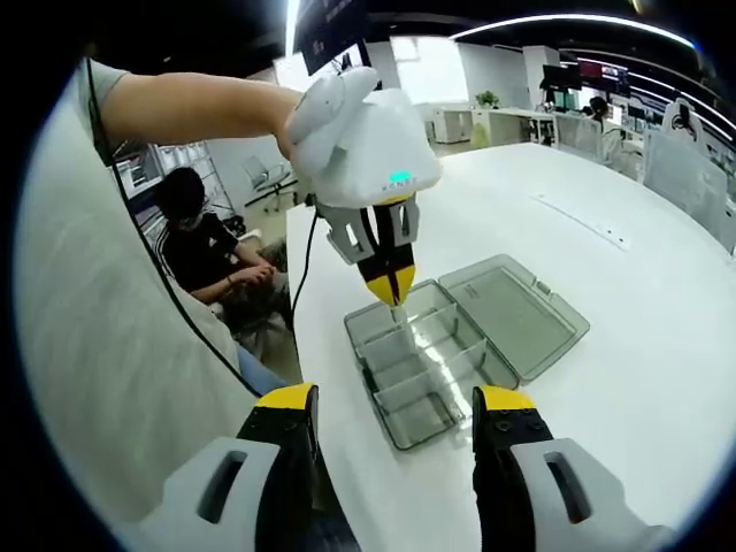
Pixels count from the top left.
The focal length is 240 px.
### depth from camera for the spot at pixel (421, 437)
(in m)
0.193 m

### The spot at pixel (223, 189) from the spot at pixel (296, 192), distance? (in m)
1.389 m

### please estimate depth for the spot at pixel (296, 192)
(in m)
3.498 m

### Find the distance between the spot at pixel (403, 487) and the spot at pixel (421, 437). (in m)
0.054 m

